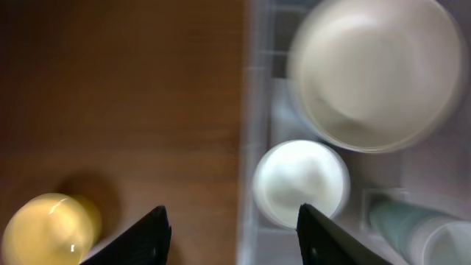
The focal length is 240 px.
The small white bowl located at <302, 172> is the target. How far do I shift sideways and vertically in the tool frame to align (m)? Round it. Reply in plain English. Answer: Shift 0.10 meters to the right and 0.15 meters down.
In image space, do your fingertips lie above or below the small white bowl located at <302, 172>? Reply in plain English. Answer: In the photo, the fingertips are below the small white bowl located at <302, 172>.
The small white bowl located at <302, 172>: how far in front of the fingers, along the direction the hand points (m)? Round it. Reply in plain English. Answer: 0.24 meters more.
